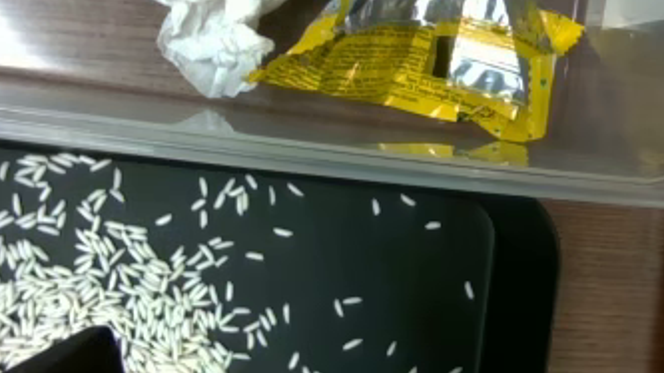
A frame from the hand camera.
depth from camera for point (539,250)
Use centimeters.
~23.8 centimeters
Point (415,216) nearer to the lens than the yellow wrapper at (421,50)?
no
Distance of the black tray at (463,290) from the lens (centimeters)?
~23.8 centimeters
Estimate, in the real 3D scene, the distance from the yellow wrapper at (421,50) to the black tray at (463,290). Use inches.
~3.7 inches
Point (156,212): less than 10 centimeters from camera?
no
